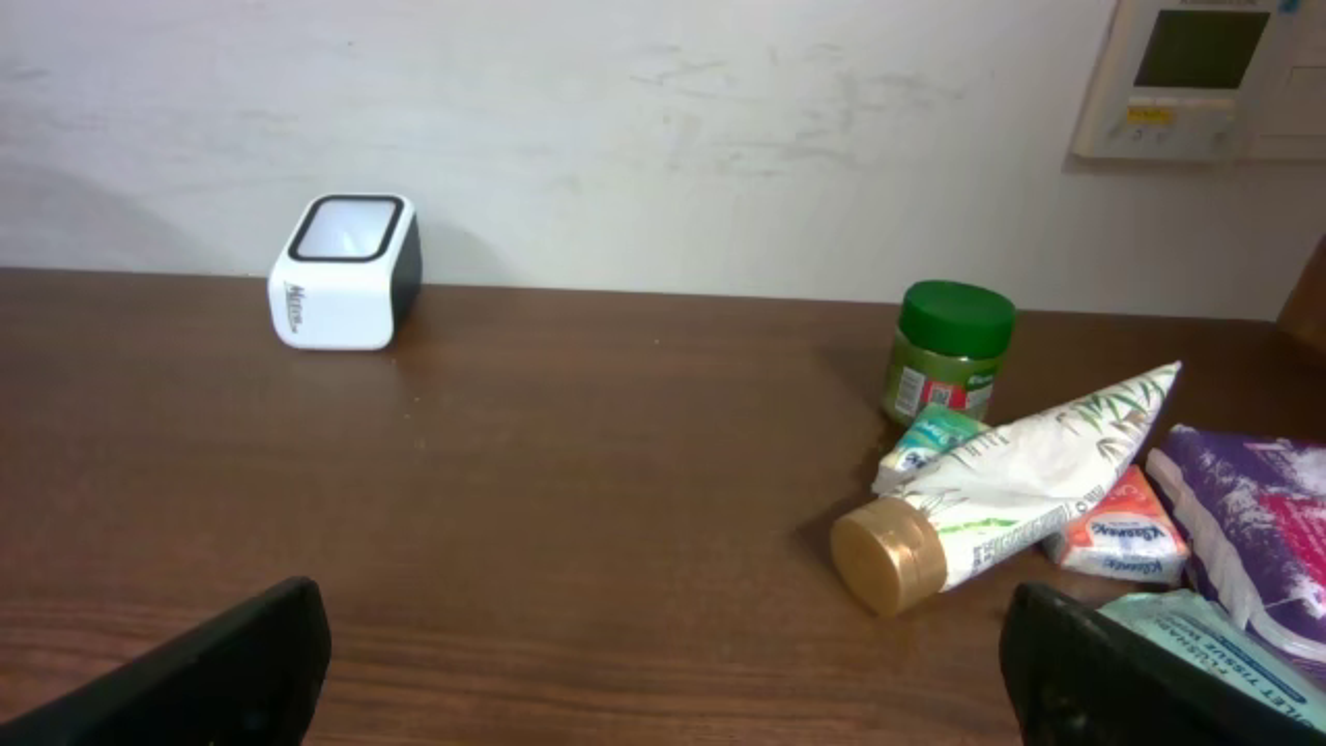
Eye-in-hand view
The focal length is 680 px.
A tray lid slides in from the camera's right side. Which is hidden first: the purple pack or the green-lidded jar?
=> the purple pack
Reading the image from its top edge downward, does the purple pack come before the green-lidded jar?
=> no
Which of the purple pack or the green-lidded jar survives longer if the picture is cropped upward from its bottom?
=> the green-lidded jar
Counting the packet at (1121, 541) and the gold cap at (891, 562), how many lie further left in the image than the gold cap at (891, 562): one or none?
=> none
An arrow drawn on the photo from the purple pack to the gold cap at (891, 562) points which way horizontally, left or right?
=> left
